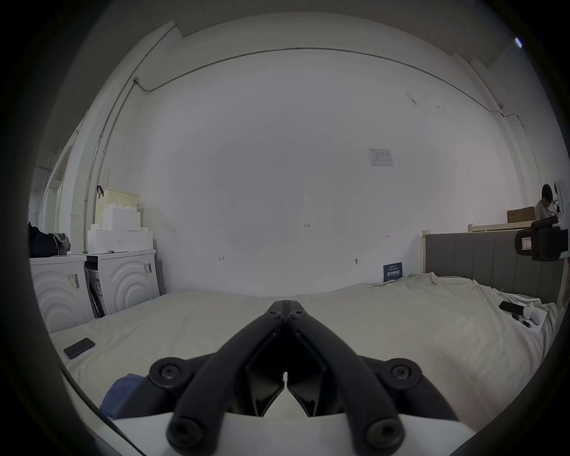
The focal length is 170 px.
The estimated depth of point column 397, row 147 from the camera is 1.2 m.
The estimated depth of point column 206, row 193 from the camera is 1.2 m.
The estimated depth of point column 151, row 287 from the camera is 1.0 m.
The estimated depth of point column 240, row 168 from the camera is 1.2 m.
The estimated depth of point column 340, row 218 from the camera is 1.2 m.
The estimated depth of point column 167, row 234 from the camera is 1.2 m.
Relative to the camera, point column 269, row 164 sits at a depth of 1.2 m.
